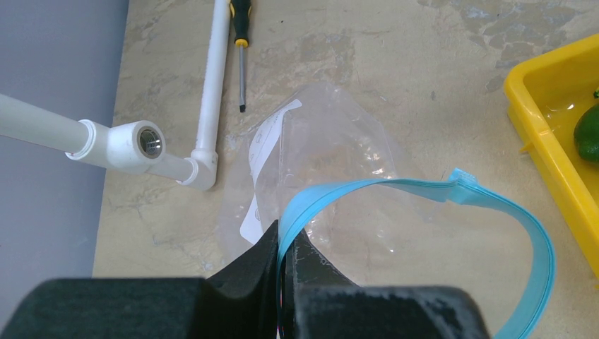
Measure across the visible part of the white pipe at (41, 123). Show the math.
Real size ≈ 2.4 cm
Endpoints: (34, 143), (46, 110)
Apparent size = √((46 − 34)² + (143 − 110)²) = 35 px
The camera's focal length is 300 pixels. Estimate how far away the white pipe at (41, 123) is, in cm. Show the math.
Distance from the camera = focal length × real size / apparent size = 300 × 2.4 / 35 = 20.6 cm
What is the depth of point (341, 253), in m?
0.33
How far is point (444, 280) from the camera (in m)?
0.29
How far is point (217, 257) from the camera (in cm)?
37.2
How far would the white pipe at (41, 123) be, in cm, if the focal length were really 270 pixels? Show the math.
Distance from the camera = focal length × real size / apparent size = 270 × 2.4 / 35 = 18.5 cm
